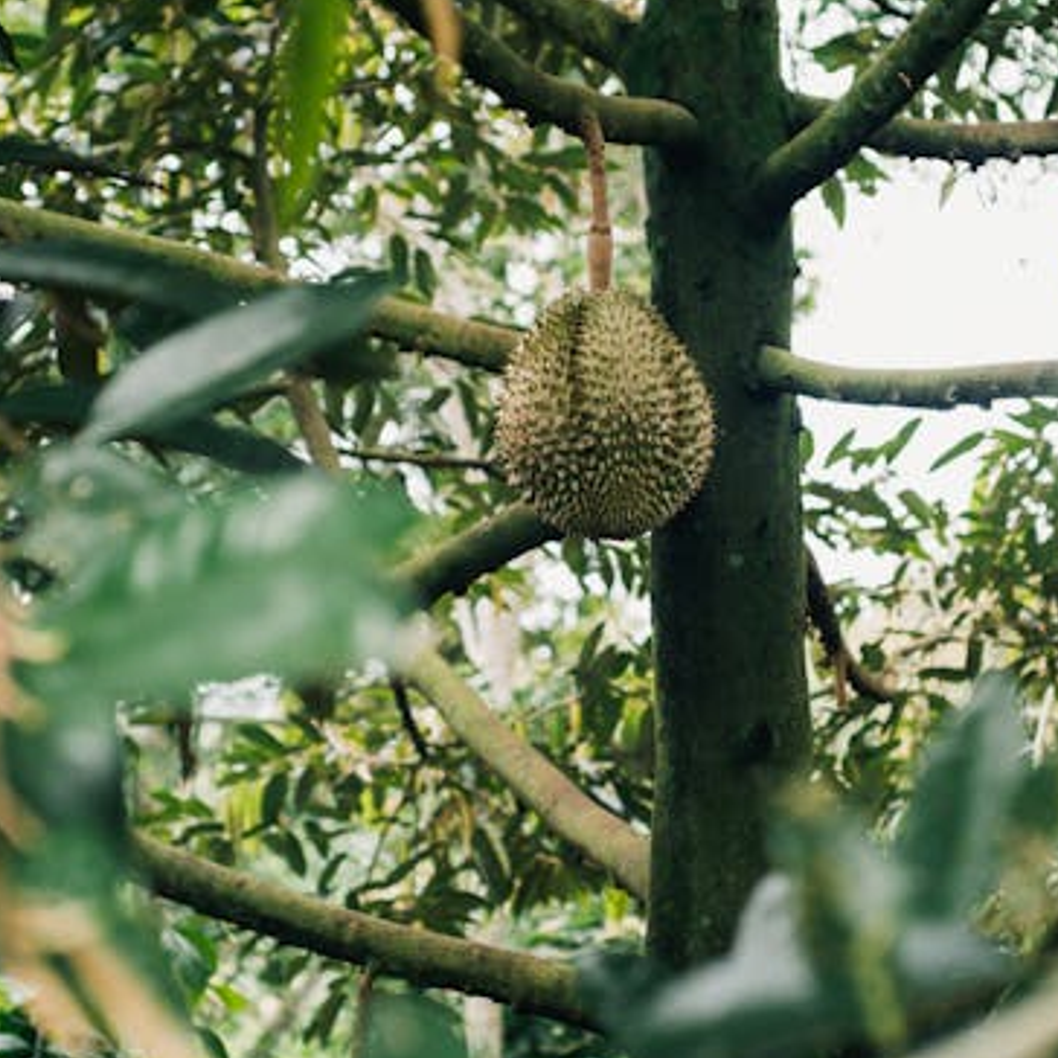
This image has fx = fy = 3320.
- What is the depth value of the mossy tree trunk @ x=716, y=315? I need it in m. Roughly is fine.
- 2.9 meters
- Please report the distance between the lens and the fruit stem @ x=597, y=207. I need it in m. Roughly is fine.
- 2.8 meters
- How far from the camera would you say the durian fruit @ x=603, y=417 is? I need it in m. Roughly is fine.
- 2.8 meters
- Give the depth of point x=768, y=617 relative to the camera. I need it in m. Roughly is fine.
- 2.8 meters
